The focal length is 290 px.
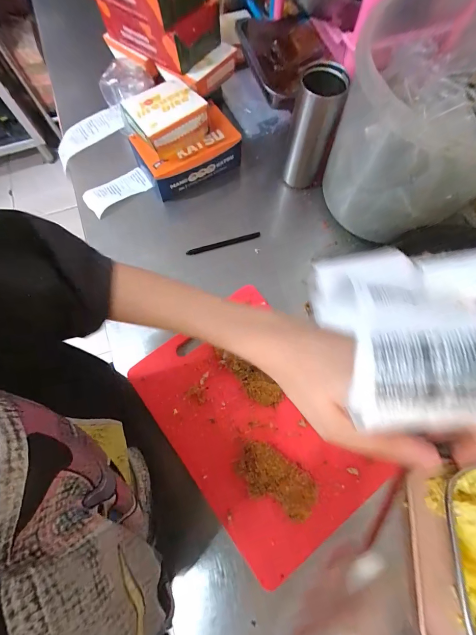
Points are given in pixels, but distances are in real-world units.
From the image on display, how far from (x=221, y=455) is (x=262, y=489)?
0.069 m

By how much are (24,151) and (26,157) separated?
35 millimetres

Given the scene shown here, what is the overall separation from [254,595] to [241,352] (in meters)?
0.367

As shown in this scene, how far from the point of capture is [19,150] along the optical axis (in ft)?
4.927

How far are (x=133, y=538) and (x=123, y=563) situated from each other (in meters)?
0.026

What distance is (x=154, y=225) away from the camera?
1.954 feet

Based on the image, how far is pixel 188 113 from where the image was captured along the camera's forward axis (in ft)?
1.533

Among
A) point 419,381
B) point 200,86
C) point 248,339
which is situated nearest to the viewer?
point 419,381

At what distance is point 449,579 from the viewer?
14.76 inches

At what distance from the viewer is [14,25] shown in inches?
51.16

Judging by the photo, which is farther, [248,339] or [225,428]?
[225,428]

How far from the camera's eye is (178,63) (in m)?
0.492

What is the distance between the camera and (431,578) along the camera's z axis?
380mm

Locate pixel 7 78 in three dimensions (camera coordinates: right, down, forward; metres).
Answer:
(-1.003, -1.041, 1.286)

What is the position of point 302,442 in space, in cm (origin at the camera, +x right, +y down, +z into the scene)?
(9.1, 17.7, 41.7)

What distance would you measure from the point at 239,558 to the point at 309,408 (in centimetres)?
32.5

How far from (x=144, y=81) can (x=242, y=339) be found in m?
0.548

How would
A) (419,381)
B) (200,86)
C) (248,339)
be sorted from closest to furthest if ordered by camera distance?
(419,381)
(248,339)
(200,86)

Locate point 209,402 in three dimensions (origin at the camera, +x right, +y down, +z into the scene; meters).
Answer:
(-0.042, 0.126, 0.434)

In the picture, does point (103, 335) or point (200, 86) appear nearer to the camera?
point (103, 335)

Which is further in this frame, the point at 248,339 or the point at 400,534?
the point at 400,534

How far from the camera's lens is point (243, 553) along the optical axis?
381 millimetres

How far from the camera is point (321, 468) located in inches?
16.06
